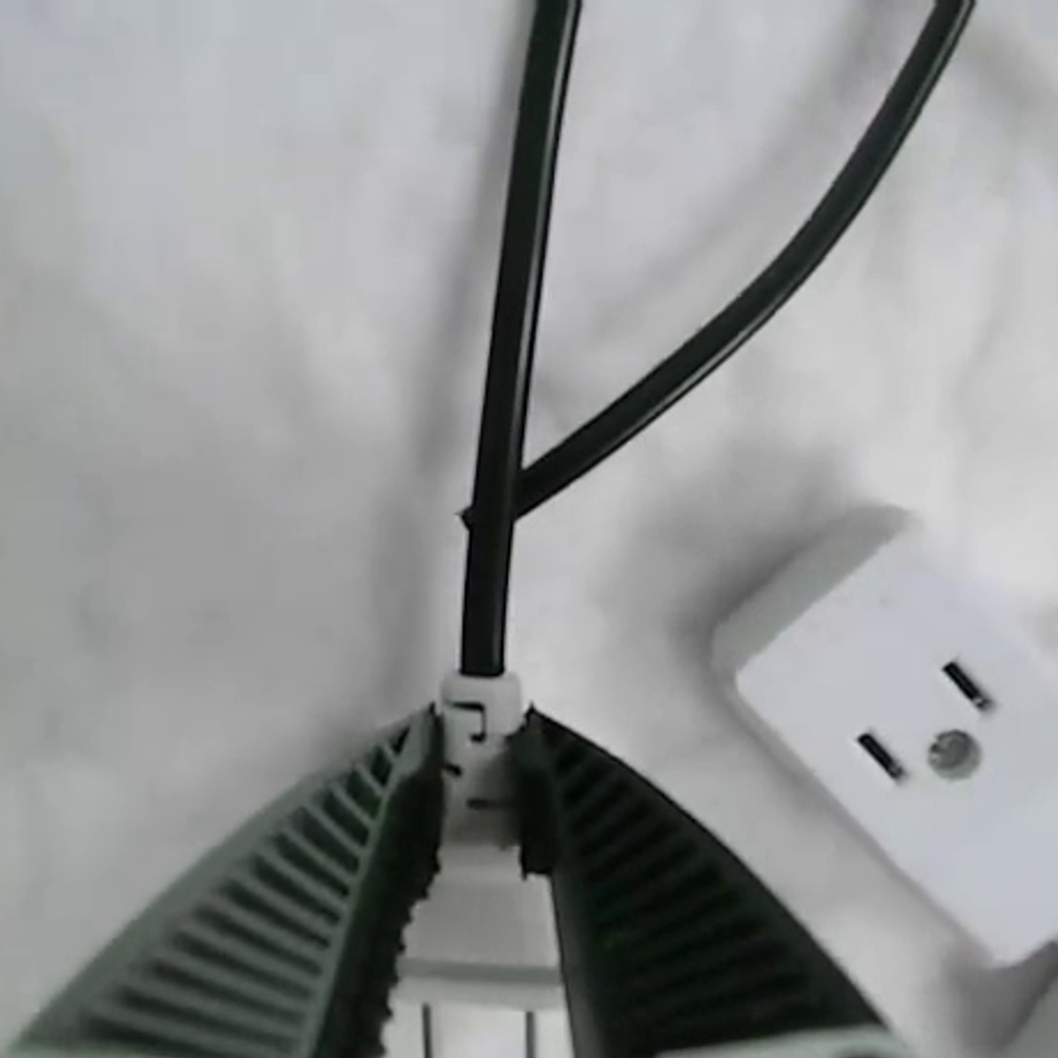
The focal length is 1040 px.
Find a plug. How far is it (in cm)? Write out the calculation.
Location: (985, 776)
Opposite edges: (872, 843), (1051, 664)
Apparent size = √((1051 - 872)² + (843 - 664)²) = 253 px
True size ≈ 3.2 cm
Depth = focal length × true size / apparent size = 1040 × 3.2 / 253 = 13.2 cm
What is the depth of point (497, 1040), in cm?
16.0
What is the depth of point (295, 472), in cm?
14.5
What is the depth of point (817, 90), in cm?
13.5
